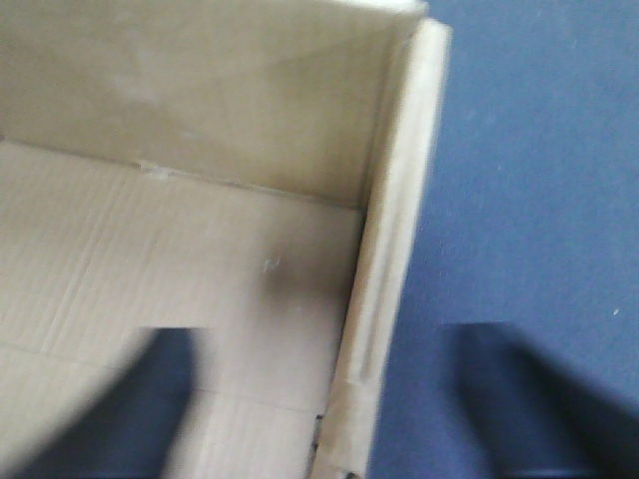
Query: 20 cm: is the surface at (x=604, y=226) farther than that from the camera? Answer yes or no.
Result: Yes
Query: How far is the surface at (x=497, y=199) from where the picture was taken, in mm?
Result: Roughly 366 mm
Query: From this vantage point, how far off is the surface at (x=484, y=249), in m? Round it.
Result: Roughly 0.34 m
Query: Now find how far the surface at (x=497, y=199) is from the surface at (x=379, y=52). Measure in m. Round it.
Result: Roughly 0.18 m
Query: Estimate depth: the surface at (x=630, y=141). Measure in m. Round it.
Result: Roughly 0.42 m
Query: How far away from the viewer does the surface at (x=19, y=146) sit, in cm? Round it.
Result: Roughly 38 cm
